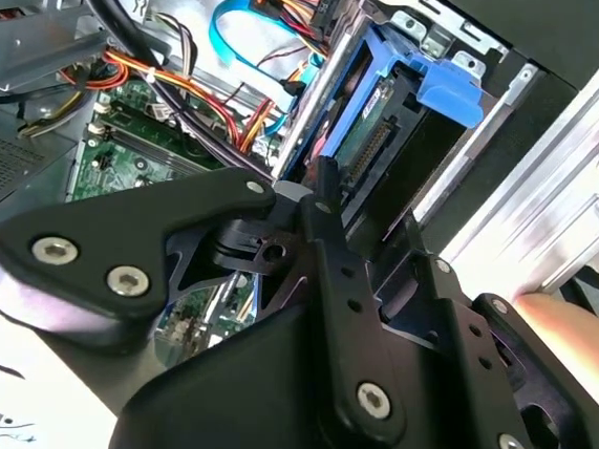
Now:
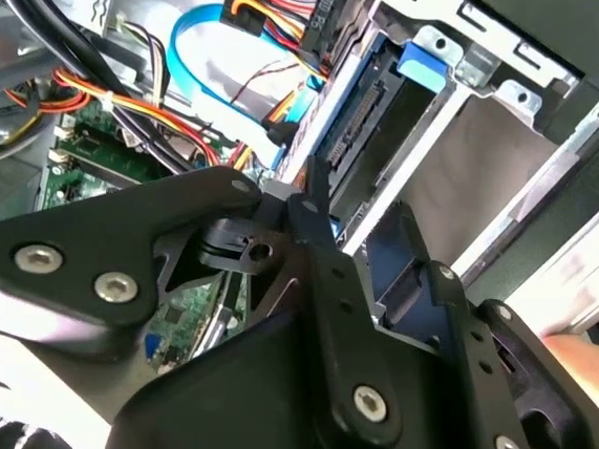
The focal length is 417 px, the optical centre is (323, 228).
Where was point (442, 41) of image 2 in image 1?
[410, 22]
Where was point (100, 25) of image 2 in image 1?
[140, 15]
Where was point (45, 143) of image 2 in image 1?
[83, 118]
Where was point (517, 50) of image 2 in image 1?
[463, 28]
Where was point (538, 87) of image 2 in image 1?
[481, 56]
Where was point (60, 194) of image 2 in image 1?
[94, 163]
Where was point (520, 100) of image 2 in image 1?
[470, 66]
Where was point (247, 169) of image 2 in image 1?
[259, 136]
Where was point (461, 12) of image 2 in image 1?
[421, 0]
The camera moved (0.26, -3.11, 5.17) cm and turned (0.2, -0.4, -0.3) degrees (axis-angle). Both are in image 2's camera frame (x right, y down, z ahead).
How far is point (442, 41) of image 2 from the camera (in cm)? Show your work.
Match in image 1: (410, 22)
Lens distortion: small
With the camera's turn undone = (410, 22) rotated by (-0.2, 0.4, 0.3) degrees = (414, 24)
Parallax in x = 414 - 442 = -28 px
Pixels from centre = 414 - 323 = 91 px
Depth = (focal length * move right - pixels from centre * move ahead) / parallax = (417 * 0.26 - 91 * 5.17) / (-28) = (108.42 - 470.47) / (-28) = -362.05 / (-28) = 12.9 cm
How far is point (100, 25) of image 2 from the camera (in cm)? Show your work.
Match in image 1: (140, 15)
Lens distortion: small
With the camera's turn undone = (140, 15) rotated by (-0.2, 0.4, 0.3) degrees = (145, 17)
Parallax in x = 145 - 100 = 45 px
Pixels from centre = 145 - 323 = -178 px
Depth = (focal length * move right - pixels from centre * move ahead) / parallax = (417 * 0.26 - (-178) * 5.17) / 45 = (108.42 - (-920.26)) / 45 = 1028.68 / 45 = 22.9 cm
